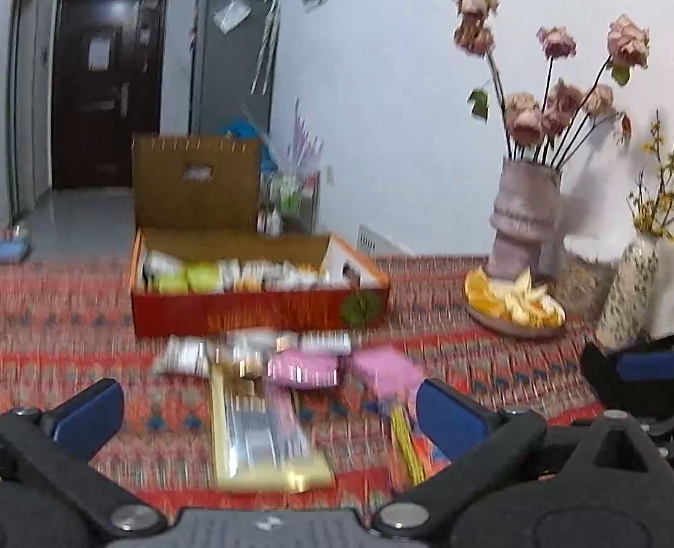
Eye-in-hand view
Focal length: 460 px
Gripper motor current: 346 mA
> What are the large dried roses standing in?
The dried roses are standing in a pinkish vase.
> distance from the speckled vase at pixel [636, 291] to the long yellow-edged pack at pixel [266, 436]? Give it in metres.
0.57
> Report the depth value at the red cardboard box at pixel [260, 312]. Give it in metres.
0.54
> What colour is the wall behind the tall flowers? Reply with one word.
White
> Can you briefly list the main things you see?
Open box, packets, two vases, flowers, plate, door
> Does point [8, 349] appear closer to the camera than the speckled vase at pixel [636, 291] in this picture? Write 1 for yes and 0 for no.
1
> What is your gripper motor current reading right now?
346 mA
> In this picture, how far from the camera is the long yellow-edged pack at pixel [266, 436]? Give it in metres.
0.37
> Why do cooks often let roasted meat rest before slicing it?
Resting helps the meat keep more of its juices when it is cut.
